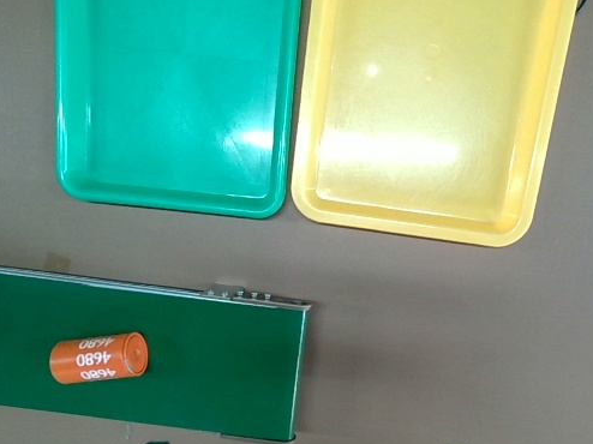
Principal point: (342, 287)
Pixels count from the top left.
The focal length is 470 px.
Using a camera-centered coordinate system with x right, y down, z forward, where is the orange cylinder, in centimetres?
(-24.6, 7.1, 46.3)
